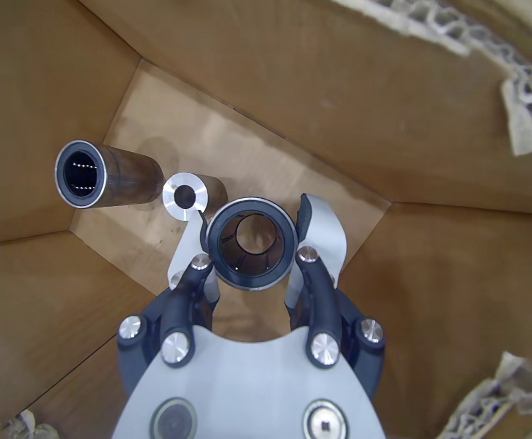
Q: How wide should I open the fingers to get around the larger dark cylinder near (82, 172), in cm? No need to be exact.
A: ~5 centimetres.
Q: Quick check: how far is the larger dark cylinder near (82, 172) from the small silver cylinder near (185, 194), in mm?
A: ~89 millimetres.
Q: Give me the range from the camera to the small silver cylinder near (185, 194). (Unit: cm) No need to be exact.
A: ~16 centimetres.
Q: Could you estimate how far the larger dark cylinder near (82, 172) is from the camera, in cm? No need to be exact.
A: ~16 centimetres.
